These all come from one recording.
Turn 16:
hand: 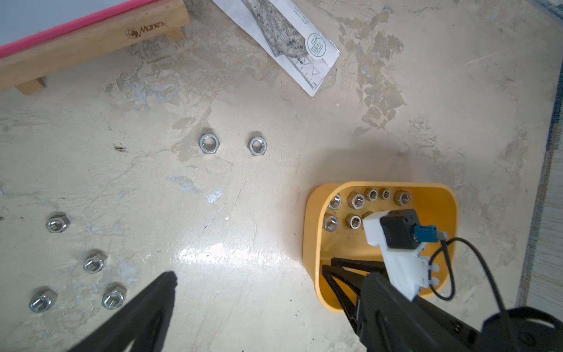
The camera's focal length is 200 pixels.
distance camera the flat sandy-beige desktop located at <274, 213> 288 mm
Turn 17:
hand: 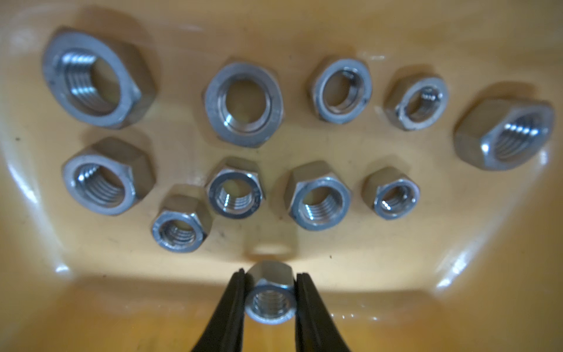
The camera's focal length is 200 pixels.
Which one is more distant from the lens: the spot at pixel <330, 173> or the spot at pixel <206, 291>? the spot at pixel <206, 291>
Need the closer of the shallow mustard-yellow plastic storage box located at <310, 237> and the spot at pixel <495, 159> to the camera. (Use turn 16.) the shallow mustard-yellow plastic storage box located at <310, 237>
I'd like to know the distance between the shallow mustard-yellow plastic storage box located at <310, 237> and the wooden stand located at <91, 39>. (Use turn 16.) 303 mm
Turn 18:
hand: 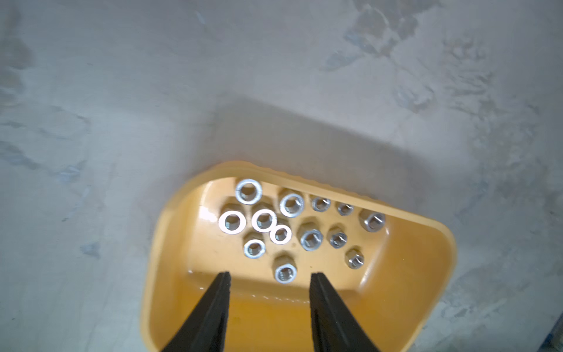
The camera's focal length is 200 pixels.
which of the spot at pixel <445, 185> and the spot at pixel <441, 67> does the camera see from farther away the spot at pixel <445, 185>
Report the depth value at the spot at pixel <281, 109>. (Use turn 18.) 173 mm
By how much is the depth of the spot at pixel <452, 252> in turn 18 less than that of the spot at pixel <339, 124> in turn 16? 144 mm
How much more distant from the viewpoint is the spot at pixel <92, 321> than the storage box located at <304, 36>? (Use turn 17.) 43 mm
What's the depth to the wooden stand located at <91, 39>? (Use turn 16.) 171 mm
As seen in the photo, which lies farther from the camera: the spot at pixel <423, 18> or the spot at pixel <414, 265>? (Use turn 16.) the spot at pixel <423, 18>
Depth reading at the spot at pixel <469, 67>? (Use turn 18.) 192 mm
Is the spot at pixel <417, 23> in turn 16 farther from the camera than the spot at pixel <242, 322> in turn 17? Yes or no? yes
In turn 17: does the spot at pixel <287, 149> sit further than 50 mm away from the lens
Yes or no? yes
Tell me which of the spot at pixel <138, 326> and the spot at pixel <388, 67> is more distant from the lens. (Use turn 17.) the spot at pixel <138, 326>
